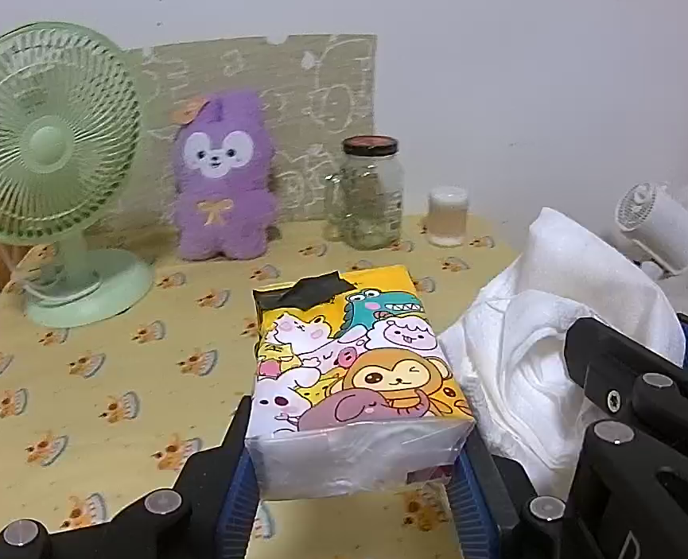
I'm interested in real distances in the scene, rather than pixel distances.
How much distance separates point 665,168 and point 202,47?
0.85 m

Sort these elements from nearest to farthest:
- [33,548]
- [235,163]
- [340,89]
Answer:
[33,548] < [235,163] < [340,89]

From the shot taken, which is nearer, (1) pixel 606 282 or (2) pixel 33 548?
(2) pixel 33 548

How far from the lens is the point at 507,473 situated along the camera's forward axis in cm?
8.2

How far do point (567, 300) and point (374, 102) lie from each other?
61.0 cm

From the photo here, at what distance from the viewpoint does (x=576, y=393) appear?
116 millimetres

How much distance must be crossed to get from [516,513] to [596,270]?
0.09 metres

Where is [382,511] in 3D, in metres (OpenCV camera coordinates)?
(0.025, 0.152, 0.296)

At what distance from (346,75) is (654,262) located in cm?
58.4

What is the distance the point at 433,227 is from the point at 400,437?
1.943 ft

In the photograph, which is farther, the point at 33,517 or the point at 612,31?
the point at 612,31

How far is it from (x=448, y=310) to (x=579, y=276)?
1.255ft

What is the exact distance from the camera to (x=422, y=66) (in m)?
0.66

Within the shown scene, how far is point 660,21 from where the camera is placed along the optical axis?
25.97 inches

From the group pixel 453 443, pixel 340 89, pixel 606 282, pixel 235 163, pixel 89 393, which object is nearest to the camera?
pixel 453 443

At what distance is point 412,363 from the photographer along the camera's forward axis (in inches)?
4.35

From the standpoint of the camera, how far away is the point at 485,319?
13.3 cm

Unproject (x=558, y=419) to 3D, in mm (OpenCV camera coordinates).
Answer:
(55, 36, 115)

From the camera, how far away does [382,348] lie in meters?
0.12

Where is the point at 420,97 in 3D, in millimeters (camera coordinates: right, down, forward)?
(112, -268, 683)

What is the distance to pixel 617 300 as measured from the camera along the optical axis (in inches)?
4.90

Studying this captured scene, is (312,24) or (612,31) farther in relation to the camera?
(612,31)

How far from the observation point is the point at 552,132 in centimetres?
73.5
